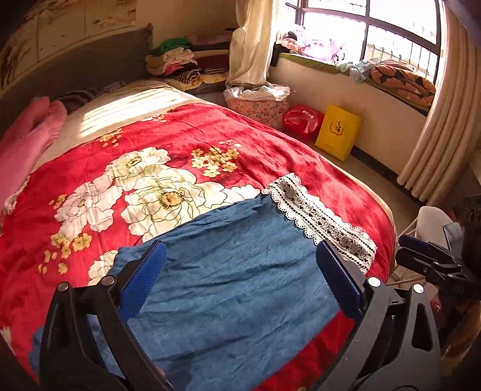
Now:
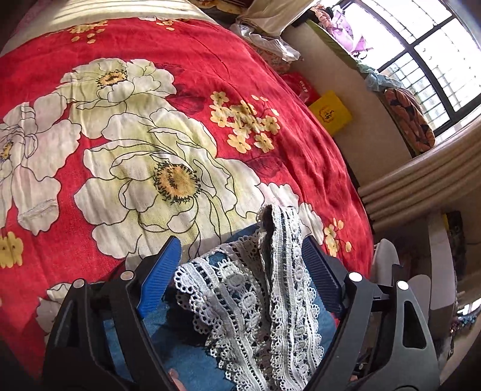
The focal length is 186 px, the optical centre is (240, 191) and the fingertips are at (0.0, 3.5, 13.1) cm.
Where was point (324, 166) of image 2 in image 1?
[288, 163]
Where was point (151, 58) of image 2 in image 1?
[154, 144]
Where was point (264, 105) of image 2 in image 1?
[228, 144]
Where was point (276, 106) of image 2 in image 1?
[239, 141]
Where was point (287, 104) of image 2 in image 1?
[250, 135]
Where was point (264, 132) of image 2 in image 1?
[228, 161]
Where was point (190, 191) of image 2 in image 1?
[177, 201]
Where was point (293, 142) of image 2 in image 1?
[250, 158]
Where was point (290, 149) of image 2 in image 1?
[249, 162]
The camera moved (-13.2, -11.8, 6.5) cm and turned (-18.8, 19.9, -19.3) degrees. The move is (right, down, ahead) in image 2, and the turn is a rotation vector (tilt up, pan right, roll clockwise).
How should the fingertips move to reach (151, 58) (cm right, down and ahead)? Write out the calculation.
Same point in image 1: (154, 144)
Lens distortion: too large to triangulate
Depth ≈ 19.3 cm
Right of the camera ≈ -12.7 cm
Down from the camera ≈ -19.2 cm
From the fingertips = (right, down, depth) - fingertips = (-12.7, -19.2, 19.3) - (0.0, 3.5, 13.1) = (-12.7, -22.7, 6.2) cm
Would the fingertips close on that exact spot? no
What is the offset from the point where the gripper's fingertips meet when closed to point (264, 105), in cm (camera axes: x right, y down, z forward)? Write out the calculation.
Same point in image 1: (228, 144)
Lens distortion: small
Without the rotation = (228, 144) rotated by (18.8, -19.9, 19.3) degrees = (185, 49)
Parallax in x = 185 - 264 = -79 px
Pixels from centre = 185 - 240 = -55 px
Depth = (focal length × move right - pixels from centre × move ahead) / parallax = (186 × (-13.2) - (-55) × 6.5) / (-79) = (-2455.2 - (-357.5)) / (-79) = -2097.7 / (-79) = 26.6 cm
Right of the camera ≈ 3.8 cm
Down from the camera ≈ -13.5 cm
From the fingertips = (right, down, depth) - fingertips = (3.8, -13.5, 26.6) - (0.0, 3.5, 13.1) = (3.8, -17.0, 13.5) cm
Would the fingertips close on that exact spot? no
